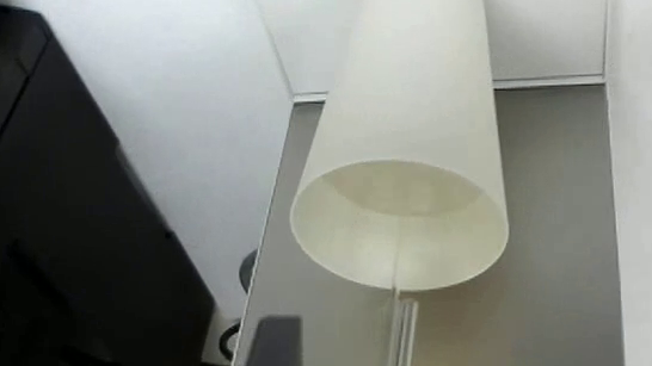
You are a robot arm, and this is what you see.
1. I want to know how far pixel [170, 84] is from the camera. Report lengths in inches.
21.3 inches
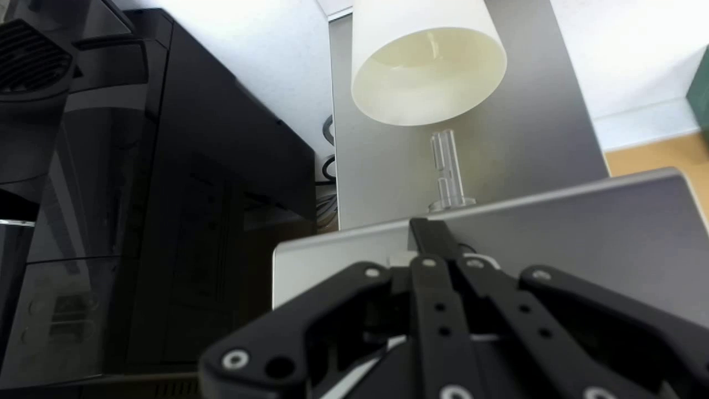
2. I want to know how far pixel [508, 113] is from the camera. Report lengths in inches.
11.0 inches
